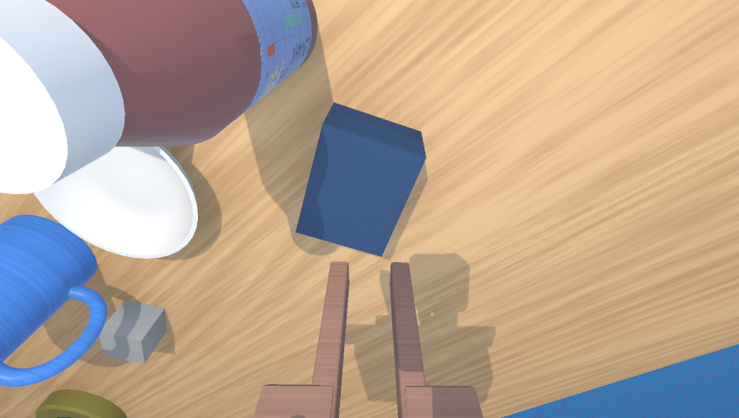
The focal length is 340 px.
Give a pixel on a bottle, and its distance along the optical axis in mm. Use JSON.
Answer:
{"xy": [140, 64], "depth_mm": 64}

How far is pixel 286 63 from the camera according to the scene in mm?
126

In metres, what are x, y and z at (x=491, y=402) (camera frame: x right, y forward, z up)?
(0.124, 0.347, -0.198)

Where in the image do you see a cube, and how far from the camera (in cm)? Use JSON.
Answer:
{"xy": [133, 332], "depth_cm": 27.3}

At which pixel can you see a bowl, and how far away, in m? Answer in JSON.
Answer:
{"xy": [127, 203], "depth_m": 0.232}

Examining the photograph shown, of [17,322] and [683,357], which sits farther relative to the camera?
[683,357]

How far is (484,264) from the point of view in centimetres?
24.8

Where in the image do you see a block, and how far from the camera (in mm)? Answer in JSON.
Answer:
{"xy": [360, 179], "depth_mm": 174}

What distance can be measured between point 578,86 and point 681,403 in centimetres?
272.5

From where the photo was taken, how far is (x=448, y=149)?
0.201m

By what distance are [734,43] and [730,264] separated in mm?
157

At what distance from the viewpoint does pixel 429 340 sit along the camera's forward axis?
29.9 centimetres

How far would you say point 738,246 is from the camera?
226 mm

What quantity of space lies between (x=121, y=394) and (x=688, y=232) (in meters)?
0.551

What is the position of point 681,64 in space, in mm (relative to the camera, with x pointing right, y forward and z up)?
(156, 170, 73)

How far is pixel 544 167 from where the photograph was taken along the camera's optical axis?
204 millimetres

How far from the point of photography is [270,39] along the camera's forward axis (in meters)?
0.104

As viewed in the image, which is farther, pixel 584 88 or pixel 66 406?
pixel 66 406

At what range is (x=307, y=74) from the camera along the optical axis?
0.183 metres

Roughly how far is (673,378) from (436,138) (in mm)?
2480

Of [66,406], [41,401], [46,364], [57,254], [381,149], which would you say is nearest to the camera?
[381,149]

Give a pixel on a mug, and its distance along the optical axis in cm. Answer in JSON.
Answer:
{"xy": [40, 288], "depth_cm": 22.6}
